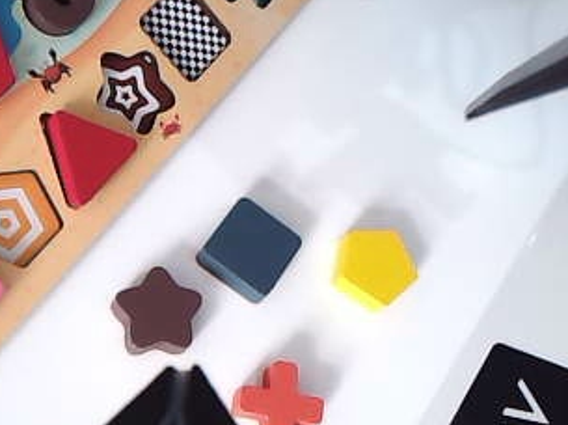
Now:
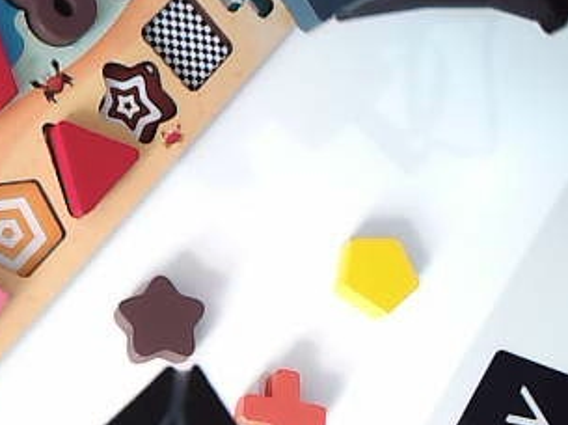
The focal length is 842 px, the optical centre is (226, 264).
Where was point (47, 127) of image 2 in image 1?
[44, 117]
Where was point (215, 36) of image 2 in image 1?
[213, 26]
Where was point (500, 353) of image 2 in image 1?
[497, 345]
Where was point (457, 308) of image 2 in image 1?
[455, 301]
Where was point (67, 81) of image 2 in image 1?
[65, 70]
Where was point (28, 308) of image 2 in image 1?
[25, 299]
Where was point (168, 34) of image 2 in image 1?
[166, 24]
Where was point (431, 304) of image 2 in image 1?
[429, 297]
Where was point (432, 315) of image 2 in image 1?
[430, 308]
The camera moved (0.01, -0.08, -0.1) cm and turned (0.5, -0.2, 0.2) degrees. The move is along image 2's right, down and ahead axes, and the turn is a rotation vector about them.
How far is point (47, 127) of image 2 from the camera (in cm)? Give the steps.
Match in image 1: (44, 117)
Lens distortion: small
Without the rotation = (44, 117) rotated by (-0.5, 0.2, -0.2) degrees = (47, 125)
Parallax in y = 125 - 127 = -2 px, too small to triangulate
Depth ~ 33.4 cm
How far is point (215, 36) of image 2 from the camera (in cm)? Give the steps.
Match in image 1: (213, 26)
Lens distortion: small
Without the rotation = (213, 26) rotated by (-0.5, 0.2, -0.2) degrees = (215, 34)
Parallax in y = 34 - 36 = -2 px, too small to triangulate
Depth ~ 38.2 cm
